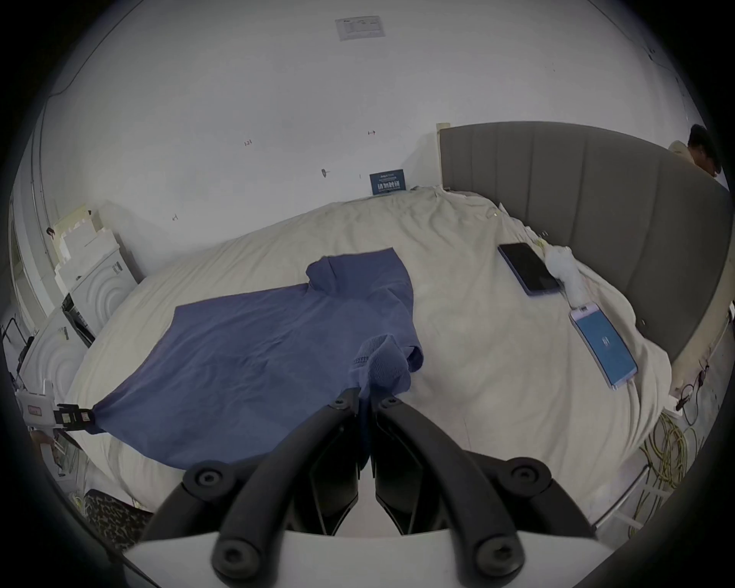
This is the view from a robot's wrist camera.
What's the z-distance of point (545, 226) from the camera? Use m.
Roughly 0.384 m

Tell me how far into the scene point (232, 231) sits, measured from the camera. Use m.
Roughly 1.077 m

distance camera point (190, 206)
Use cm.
Roughly 93.4 cm

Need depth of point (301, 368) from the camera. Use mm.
Roughly 288 mm

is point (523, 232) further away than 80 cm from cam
No

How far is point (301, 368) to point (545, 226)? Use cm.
Roughly 58.5 cm

